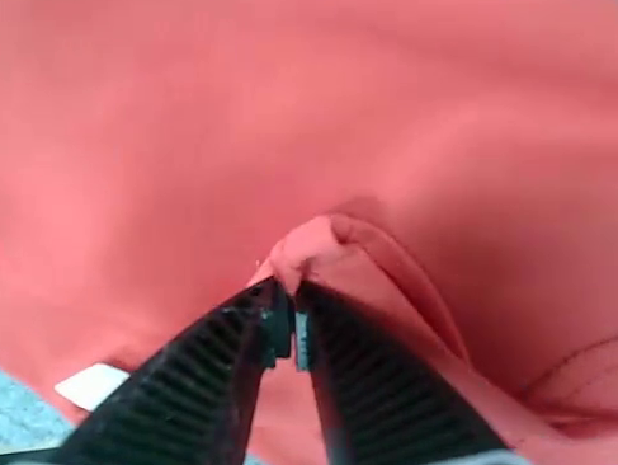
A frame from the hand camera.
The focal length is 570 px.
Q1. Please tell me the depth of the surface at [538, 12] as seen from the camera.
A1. 9.9 cm

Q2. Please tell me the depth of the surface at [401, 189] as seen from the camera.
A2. 12.2 cm

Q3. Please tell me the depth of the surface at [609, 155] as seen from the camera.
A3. 10.8 cm

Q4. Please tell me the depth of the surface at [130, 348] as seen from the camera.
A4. 17.1 cm

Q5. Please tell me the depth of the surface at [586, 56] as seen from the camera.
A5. 10.0 cm

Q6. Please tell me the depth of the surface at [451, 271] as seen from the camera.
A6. 13.2 cm

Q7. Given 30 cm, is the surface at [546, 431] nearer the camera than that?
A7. yes

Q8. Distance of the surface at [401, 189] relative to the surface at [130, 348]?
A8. 9.7 cm

